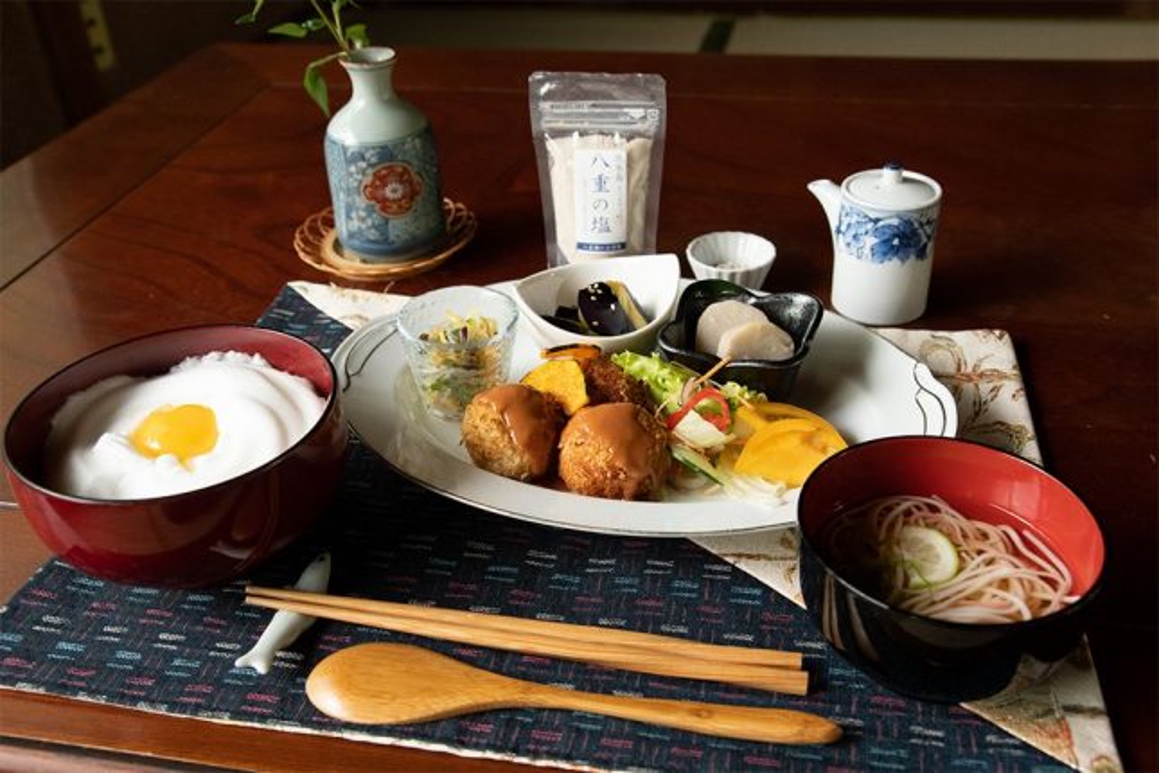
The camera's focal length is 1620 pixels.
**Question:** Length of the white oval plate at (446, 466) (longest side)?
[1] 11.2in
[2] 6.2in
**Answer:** 1

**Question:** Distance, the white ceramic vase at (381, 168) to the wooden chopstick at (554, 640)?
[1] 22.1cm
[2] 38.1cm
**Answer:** 2

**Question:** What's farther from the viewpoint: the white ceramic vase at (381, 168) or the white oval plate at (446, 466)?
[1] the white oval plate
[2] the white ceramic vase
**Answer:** 2

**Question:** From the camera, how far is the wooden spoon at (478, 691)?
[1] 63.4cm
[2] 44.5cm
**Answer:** 1

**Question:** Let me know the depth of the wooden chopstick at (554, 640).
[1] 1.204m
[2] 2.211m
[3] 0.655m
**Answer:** 3

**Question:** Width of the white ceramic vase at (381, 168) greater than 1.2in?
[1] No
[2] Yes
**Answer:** 2

